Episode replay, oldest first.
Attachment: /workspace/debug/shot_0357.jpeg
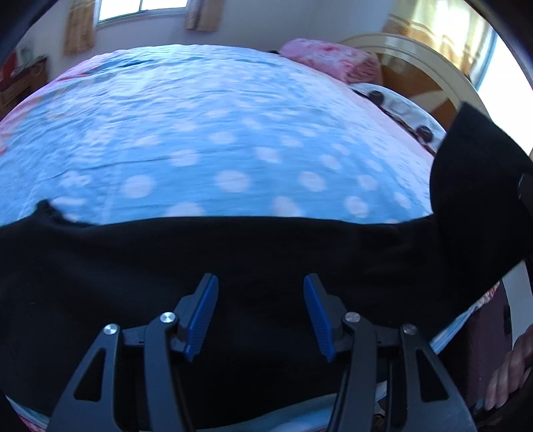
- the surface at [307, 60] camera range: 84 cm
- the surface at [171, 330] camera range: 7 cm
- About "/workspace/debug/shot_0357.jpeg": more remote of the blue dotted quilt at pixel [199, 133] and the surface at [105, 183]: the blue dotted quilt at pixel [199, 133]
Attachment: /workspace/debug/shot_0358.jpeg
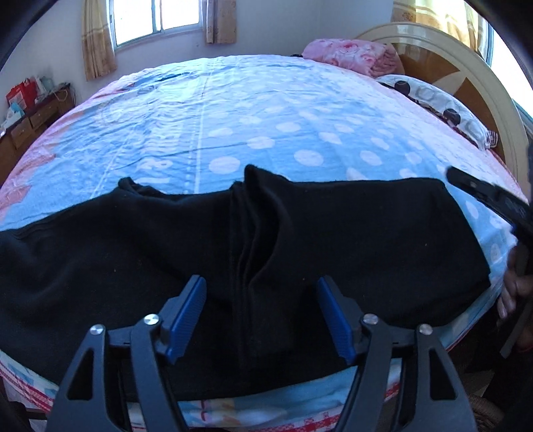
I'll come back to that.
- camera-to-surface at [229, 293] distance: 11 cm
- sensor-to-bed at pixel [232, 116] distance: 26 cm
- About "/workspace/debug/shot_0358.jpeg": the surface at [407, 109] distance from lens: 42 cm
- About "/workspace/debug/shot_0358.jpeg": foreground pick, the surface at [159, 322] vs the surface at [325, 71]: the surface at [159, 322]
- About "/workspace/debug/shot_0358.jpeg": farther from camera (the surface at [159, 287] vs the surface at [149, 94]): the surface at [149, 94]
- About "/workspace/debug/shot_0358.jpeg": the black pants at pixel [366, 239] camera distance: 12 cm
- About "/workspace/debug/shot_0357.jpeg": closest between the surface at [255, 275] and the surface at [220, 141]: the surface at [255, 275]
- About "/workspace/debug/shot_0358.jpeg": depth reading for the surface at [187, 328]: 8 cm
